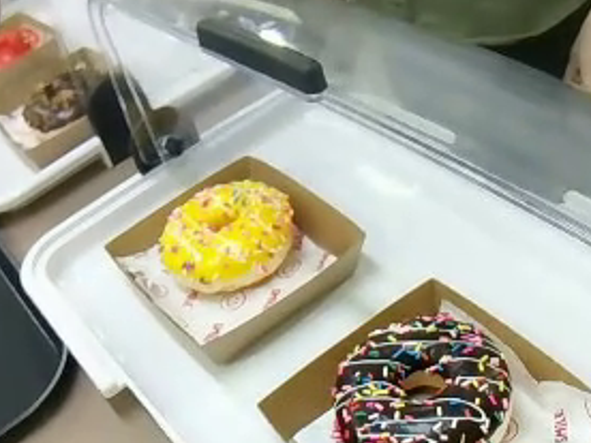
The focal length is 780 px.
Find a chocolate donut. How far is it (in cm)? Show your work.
Pixel: (407, 431)
Endpoints: (335, 394), (510, 394)
Size in pixels = 510 - 335 = 175 px
True size ≈ 8.9 cm
Distance = focal length · true size / size in pixels = 780 · 8.9 / 175 = 39.7 cm
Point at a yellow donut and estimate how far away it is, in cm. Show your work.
Pixel: (225, 238)
Endpoints: (161, 236), (292, 236)
Size in pixels = 292 - 161 = 131 px
True size ≈ 8.8 cm
Distance = focal length · true size / size in pixels = 780 · 8.8 / 131 = 52.4 cm
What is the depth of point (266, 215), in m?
0.51
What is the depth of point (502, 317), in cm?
44.5
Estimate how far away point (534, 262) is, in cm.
46.9
